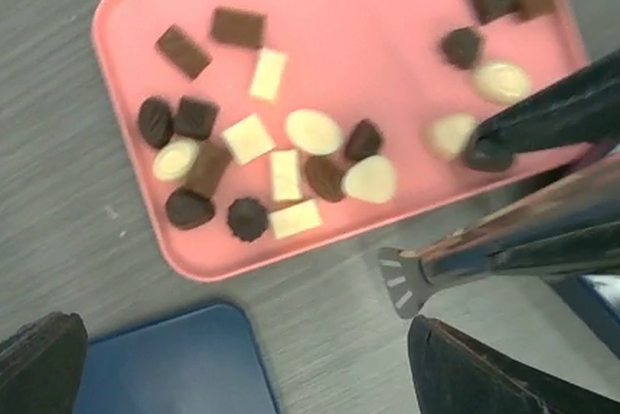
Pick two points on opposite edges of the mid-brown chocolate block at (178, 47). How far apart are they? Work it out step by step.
Real size ≈ 3.6 cm
Opposite edges: (163, 34), (202, 69)
Apparent size = √((202 − 163)² + (69 − 34)²) = 52 px
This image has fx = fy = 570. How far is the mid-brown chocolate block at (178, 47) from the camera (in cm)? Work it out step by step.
Distance = focal length × real size ÷ apparent size = 570 × 3.6 ÷ 52 = 39.5 cm
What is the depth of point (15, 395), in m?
0.105
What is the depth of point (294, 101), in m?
0.394
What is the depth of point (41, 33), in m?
0.415
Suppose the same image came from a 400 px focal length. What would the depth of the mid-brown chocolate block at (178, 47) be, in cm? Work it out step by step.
Distance = focal length × real size ÷ apparent size = 400 × 3.6 ÷ 52 = 27.7 cm
